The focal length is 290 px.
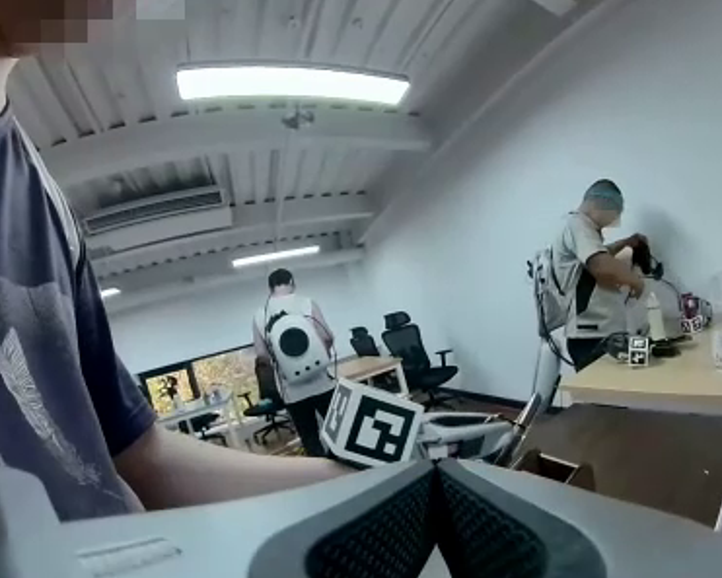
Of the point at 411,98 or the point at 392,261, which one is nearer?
the point at 411,98

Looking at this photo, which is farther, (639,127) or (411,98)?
(411,98)

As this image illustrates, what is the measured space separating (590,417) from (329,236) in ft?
15.095

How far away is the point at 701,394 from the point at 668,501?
0.404 metres

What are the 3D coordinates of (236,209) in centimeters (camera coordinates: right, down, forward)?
(-147.2, -92.8, 347.1)

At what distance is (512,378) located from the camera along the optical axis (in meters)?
2.126

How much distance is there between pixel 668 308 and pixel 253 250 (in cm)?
498.2

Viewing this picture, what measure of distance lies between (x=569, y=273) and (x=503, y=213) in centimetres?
108.4

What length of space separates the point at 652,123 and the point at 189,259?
5376 millimetres

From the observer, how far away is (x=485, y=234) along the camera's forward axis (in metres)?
2.202

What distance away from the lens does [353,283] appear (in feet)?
15.799

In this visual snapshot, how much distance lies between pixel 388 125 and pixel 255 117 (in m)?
1.069

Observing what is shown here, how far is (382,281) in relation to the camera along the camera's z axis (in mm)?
4133

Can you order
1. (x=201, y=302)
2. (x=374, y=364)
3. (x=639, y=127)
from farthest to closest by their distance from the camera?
(x=201, y=302) > (x=374, y=364) > (x=639, y=127)

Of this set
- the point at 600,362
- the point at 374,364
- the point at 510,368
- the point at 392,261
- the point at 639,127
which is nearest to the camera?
the point at 600,362

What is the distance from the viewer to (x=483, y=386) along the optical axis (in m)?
2.482

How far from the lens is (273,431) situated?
382.1 cm

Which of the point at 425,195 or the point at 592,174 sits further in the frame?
the point at 425,195

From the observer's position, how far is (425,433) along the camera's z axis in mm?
252

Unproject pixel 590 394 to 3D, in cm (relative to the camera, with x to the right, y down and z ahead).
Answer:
(70.0, 32.6, 69.1)

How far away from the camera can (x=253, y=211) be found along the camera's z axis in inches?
138.89

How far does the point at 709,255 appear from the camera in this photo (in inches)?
30.26

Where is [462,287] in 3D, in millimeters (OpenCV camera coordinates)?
(913, -27, 2570)
